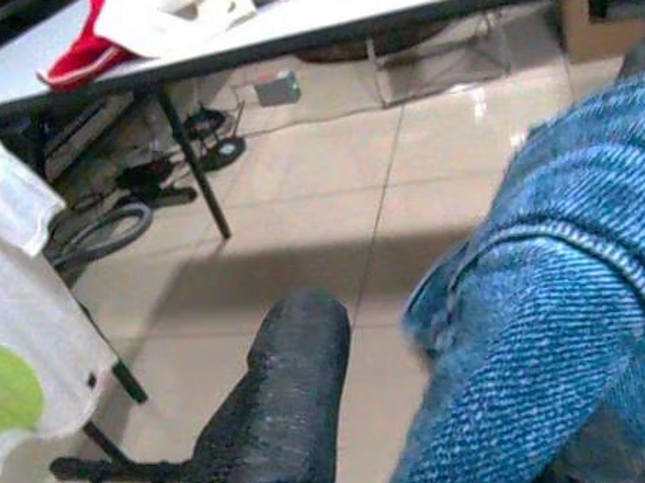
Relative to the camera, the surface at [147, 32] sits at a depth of 74 centimeters.
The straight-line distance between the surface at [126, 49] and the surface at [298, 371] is 75 centimeters.
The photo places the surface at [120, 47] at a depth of 74 centimeters.
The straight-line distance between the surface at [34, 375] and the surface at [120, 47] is 50 centimeters.
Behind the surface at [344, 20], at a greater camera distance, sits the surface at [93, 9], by 16 centimeters.
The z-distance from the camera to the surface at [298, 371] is 7 centimeters.
